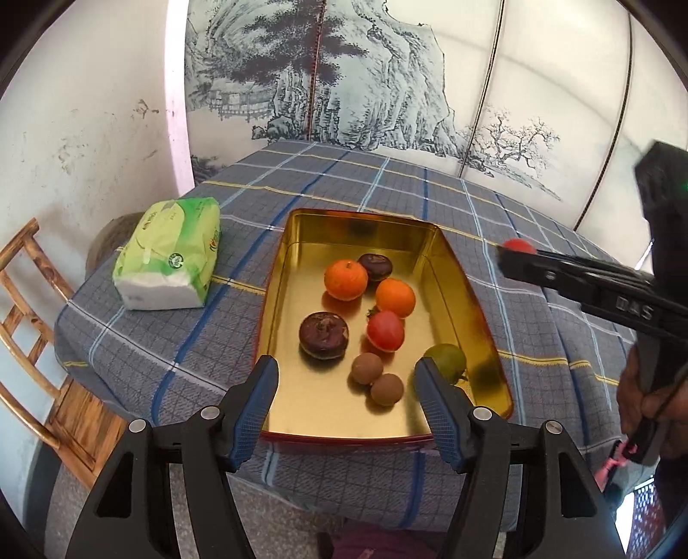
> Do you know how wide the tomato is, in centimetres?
3.4
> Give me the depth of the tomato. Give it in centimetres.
21.0
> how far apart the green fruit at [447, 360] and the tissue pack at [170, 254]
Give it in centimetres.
26.0
